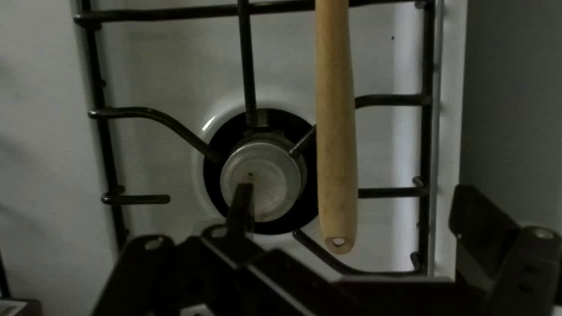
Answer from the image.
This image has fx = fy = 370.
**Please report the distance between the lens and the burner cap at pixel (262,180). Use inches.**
I'd say 10.7 in.

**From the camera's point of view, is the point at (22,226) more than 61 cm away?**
no

